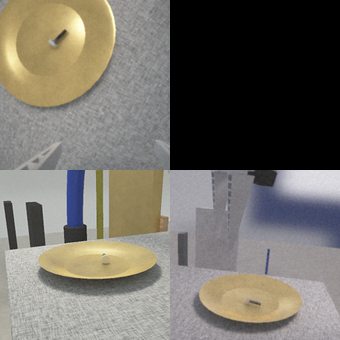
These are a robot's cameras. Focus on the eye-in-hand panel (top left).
**Estimate the true distance between the bolt at <57, 39> and the plate at <43, 21>. In cm, please.**
6

**Say the depth of the plate at <43, 21>. In cm, please.**
29

**Distance of point <84, 30> from the lens (cm)?**
28

**The bolt at <57, 39> is how far from the camera (cm)?**
28

**Please give distance of point <103, 139> from point <154, 49>. In cm, please.**
20

**how far away is point <106, 55> from the camera in this shot
In cm, please.**
26

